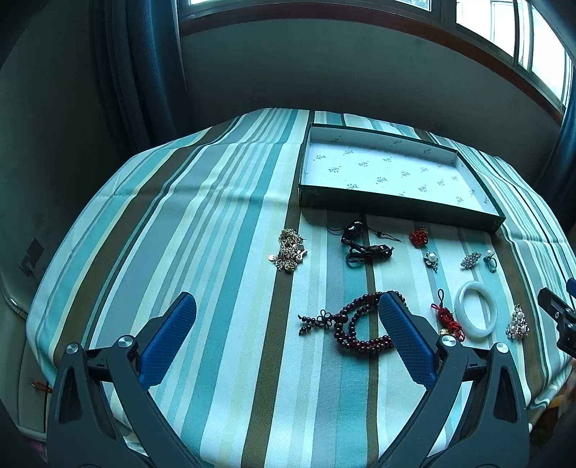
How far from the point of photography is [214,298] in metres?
0.196

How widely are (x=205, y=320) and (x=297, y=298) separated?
88mm

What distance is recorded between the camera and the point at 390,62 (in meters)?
0.560

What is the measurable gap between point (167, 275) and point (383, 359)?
0.748 feet

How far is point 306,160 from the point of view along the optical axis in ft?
1.066

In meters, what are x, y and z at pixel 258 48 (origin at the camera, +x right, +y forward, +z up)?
(-0.108, 0.599, 0.679)

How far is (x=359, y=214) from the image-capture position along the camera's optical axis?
0.268 meters

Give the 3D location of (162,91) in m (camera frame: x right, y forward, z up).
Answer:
(-0.430, 0.555, 0.484)

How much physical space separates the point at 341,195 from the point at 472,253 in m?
0.190

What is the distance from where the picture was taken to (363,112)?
735 millimetres

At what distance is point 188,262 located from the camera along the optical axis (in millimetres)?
223

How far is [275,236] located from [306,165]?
5.95 inches

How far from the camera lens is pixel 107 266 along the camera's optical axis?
21.5 cm

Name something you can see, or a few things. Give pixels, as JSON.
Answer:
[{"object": "dark red bead bracelet", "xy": [360, 324]}]

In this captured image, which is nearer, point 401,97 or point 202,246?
point 202,246

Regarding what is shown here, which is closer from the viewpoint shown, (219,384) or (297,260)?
(219,384)

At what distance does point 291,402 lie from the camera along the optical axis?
13.5 centimetres

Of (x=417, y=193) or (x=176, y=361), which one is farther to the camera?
(x=417, y=193)
